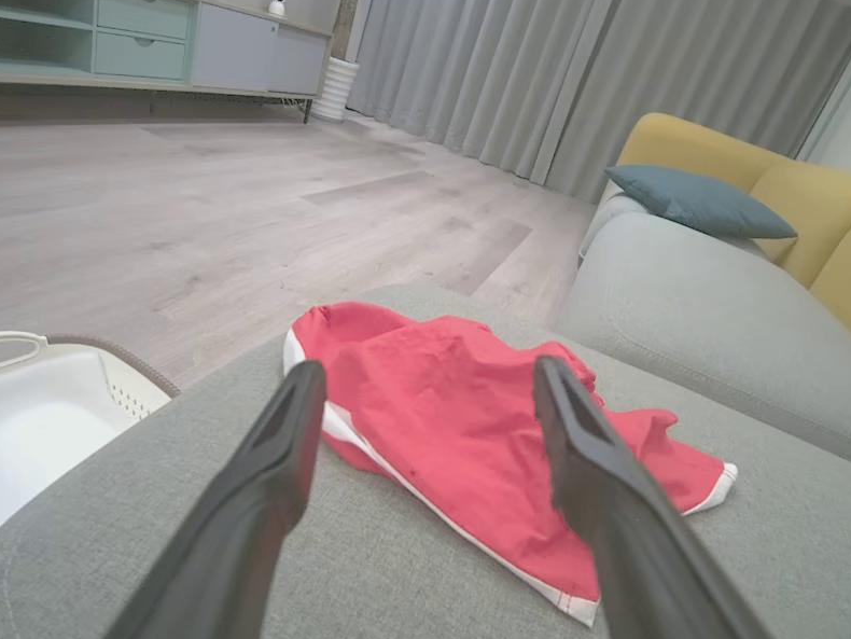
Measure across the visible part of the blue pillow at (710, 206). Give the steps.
Physical size ≈ 65.3 cm
Edge pixels: (607, 168), (794, 237)
Size in the image = sqrt((794 - 607)^2 + (237 - 168)^2) = 199 px
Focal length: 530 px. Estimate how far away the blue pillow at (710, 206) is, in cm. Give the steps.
Distance = focal length * physical size / size in the image = 530 * 65.3 / 199 = 173.9 cm
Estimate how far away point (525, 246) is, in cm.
220.3
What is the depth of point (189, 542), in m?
0.066
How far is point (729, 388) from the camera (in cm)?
66.4
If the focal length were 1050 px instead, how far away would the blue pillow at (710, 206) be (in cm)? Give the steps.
Distance = focal length * physical size / size in the image = 1050 * 65.3 / 199 = 344.5 cm
